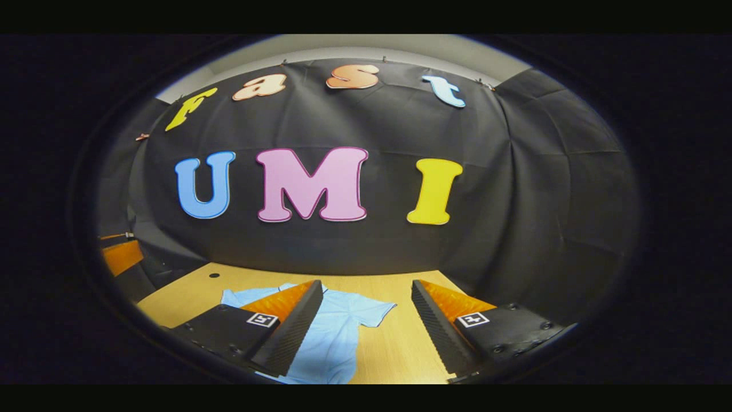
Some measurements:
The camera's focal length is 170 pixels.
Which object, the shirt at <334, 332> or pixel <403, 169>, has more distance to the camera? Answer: pixel <403, 169>
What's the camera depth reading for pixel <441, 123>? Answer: around 494 mm
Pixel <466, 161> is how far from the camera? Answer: around 561 mm
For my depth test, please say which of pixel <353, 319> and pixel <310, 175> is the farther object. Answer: pixel <310, 175>
